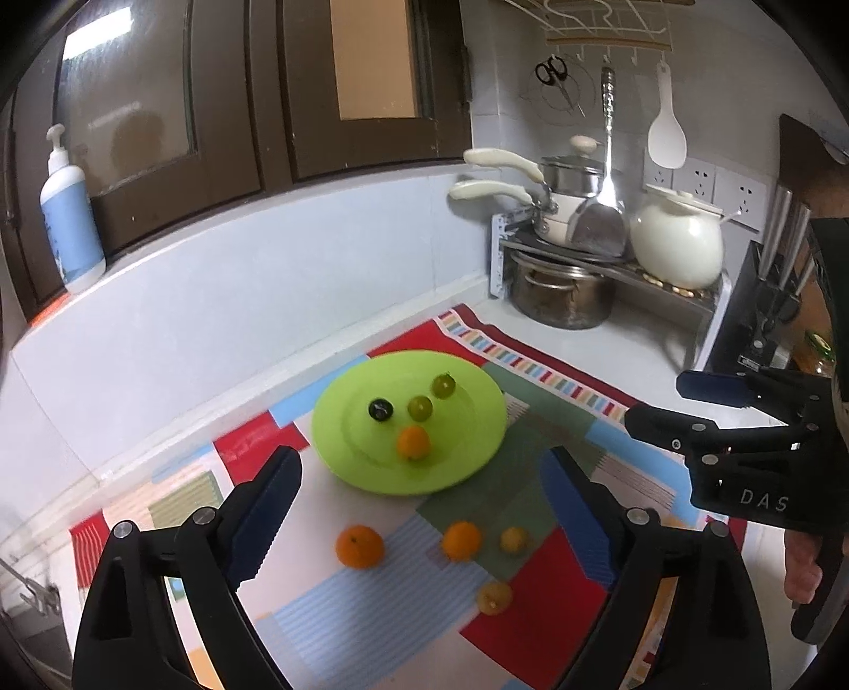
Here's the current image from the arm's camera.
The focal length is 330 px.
Q1. Suppose the cream pot located at column 676, row 235 gets flicked horizontally so it leaves the picture as soon as possible. Does it go left or right?
A1. Right

Q2. If the small orange fruit located at column 361, row 549 were perfectly sharp in this shot, would any blur on the dark round fruit located at column 381, row 408 come from it being in front of the focus or behind the focus?
A2. Behind the focus

Q3. If objects were handed over in order from the top of the image to the bottom, which of the dark round fruit located at column 381, row 408 or the small orange fruit located at column 361, row 549 would be handed over last?
A3. The small orange fruit

Q4. Cutting a taut straight cable from the camera to each object, which object, the small orange fruit located at column 361, row 549 or the dark round fruit located at column 381, row 408, gets the longer cable?
A4. The dark round fruit

Q5. If this photo were flipped left to right, which half would the part of the cream pot located at column 676, row 235 appear in, left or right?
A5. Left

